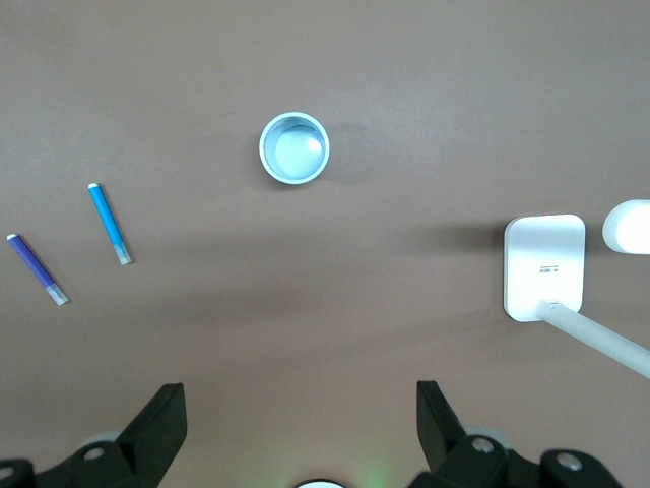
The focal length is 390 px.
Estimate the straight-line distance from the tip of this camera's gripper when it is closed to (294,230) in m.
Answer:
0.463

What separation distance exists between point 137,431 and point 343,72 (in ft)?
1.822

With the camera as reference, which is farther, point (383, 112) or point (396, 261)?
point (396, 261)

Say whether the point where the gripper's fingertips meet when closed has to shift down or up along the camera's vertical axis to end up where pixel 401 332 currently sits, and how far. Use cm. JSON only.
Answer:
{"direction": "down", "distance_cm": 8.4}

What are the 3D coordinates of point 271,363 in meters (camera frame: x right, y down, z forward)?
(-0.094, 0.198, 0.660)

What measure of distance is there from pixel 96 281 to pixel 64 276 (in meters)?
0.053

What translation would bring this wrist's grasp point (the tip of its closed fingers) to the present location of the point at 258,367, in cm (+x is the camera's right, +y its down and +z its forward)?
(-10.5, 14.6, 49.8)

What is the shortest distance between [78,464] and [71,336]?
0.670 metres

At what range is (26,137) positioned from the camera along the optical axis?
0.591 m

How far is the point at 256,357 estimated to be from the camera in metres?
0.658

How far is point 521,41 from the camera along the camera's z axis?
0.561 metres

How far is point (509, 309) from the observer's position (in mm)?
624

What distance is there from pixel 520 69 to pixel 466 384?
505 millimetres

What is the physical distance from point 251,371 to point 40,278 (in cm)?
36.7

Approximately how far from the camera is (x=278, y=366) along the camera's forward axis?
661 mm

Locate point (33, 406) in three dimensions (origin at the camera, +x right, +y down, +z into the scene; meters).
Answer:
(-0.513, 0.280, 0.679)

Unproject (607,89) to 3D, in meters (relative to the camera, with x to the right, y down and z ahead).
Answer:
(0.412, -0.229, 0.573)

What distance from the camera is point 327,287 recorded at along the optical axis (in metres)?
0.634

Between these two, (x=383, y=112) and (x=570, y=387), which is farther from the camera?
(x=570, y=387)

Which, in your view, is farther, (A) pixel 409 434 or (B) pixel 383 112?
(A) pixel 409 434

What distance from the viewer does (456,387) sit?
0.667 meters

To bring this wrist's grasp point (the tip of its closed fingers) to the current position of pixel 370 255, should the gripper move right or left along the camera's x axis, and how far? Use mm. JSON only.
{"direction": "right", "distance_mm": 78}

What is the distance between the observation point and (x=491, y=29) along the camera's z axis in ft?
1.832

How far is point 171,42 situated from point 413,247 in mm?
473

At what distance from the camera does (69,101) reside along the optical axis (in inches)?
22.88
